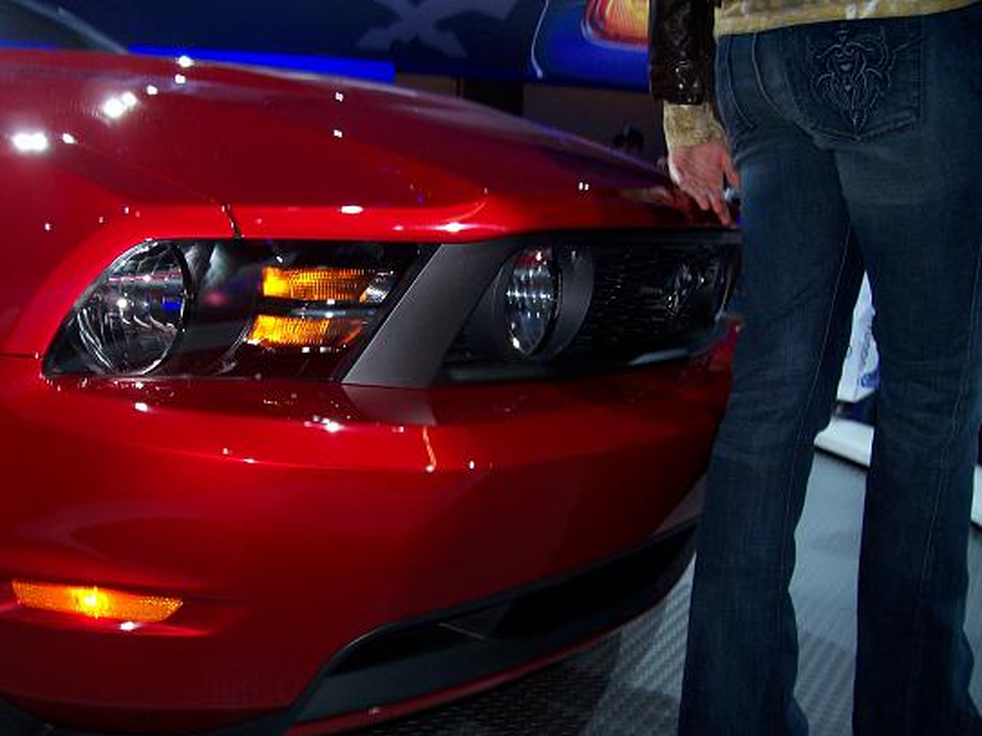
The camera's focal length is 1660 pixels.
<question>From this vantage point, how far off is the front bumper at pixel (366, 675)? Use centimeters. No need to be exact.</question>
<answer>Maybe 188 centimeters.</answer>
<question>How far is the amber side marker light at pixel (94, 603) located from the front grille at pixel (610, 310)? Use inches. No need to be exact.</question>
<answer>Just about 29 inches.</answer>
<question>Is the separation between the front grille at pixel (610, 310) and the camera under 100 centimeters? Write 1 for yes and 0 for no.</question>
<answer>0</answer>
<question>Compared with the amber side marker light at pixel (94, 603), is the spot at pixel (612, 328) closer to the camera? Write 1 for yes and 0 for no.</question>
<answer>0</answer>
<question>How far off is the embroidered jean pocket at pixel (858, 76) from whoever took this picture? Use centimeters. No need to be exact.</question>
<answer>About 181 centimeters.</answer>
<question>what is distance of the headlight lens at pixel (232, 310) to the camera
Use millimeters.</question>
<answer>It's 1821 millimeters away.</answer>
